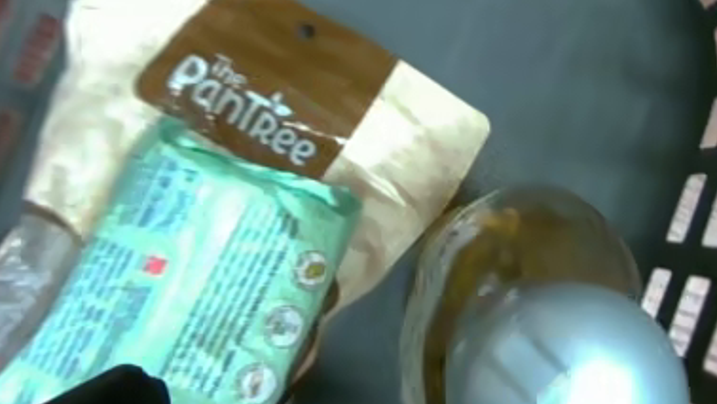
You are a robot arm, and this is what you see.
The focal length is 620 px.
> If you cut the picture in two and binned the half without the green pouch, which half, left or right, did you bin? Answer in JSON.
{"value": "right"}
> If the robot shifts sideways to the camera's right, does it go away from or toward the green pouch? Answer in JSON.
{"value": "away from"}
